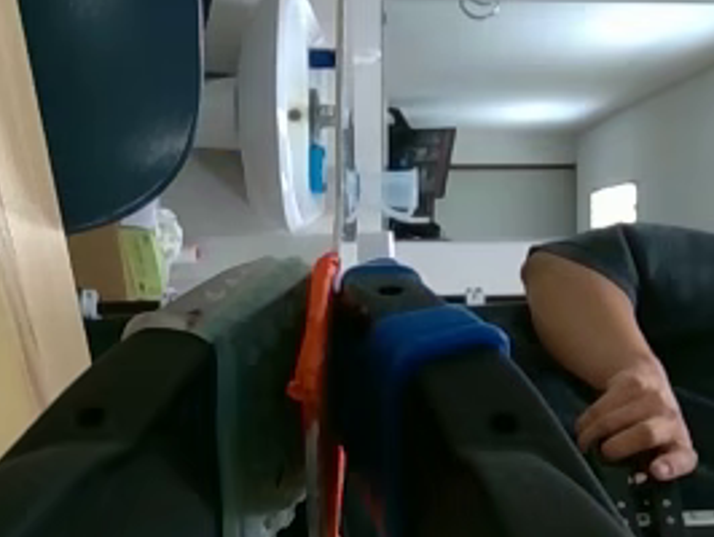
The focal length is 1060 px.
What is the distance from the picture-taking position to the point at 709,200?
2.710 metres

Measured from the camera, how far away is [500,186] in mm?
3072

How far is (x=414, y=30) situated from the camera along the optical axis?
107.91 inches

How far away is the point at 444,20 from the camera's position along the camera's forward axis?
8.852 feet

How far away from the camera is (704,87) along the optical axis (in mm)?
2748

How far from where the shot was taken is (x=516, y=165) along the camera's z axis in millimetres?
3066

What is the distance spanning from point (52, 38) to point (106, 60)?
3.4 centimetres

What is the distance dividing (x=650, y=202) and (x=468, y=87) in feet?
2.072

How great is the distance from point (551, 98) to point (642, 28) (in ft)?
1.345

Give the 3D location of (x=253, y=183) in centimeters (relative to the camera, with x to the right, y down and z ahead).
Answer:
(-22.9, -19.1, 240.0)

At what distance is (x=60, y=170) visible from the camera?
589 millimetres

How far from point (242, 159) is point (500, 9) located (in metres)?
0.770

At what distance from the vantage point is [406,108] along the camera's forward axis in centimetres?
307.1

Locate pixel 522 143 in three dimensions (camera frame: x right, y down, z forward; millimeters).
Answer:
(486, -366, 3061)

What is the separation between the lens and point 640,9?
8.483 ft

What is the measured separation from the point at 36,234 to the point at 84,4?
124 millimetres

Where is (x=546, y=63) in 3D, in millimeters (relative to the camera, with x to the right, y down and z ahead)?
(517, -559, 2834)
